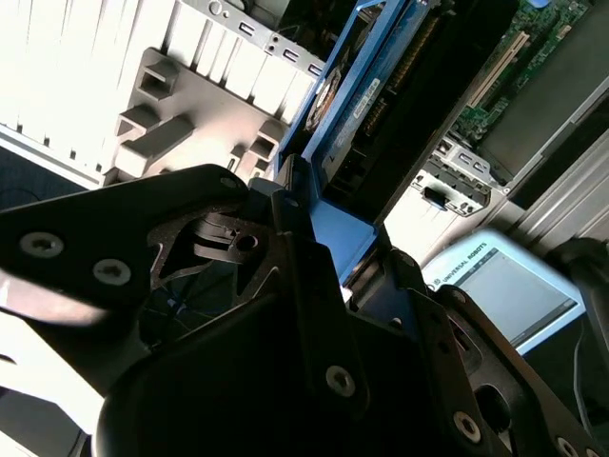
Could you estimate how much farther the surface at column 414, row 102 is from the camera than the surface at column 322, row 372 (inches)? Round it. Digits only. 2
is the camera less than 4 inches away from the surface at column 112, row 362 yes
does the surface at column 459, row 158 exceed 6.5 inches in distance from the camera yes
